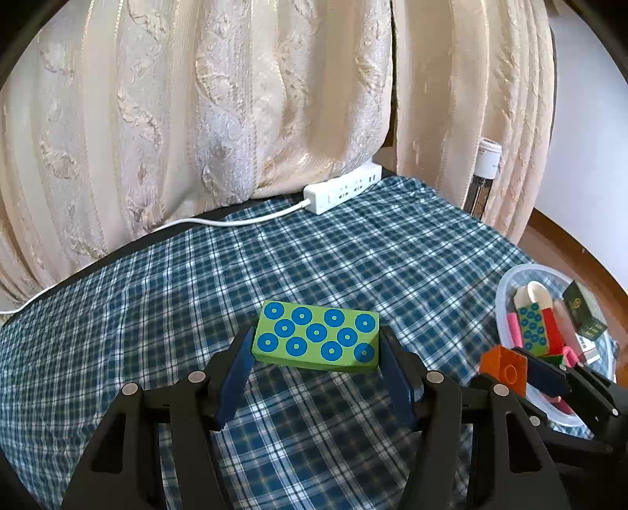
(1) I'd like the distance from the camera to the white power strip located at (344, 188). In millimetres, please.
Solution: about 407 mm
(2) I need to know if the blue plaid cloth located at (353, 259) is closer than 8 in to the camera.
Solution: no
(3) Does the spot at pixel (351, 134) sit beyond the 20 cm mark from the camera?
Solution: yes
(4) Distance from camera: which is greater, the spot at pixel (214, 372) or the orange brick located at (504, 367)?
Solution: the orange brick located at (504, 367)
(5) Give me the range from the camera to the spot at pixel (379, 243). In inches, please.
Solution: about 13.1 in
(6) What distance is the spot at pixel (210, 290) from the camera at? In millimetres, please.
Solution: about 280 mm
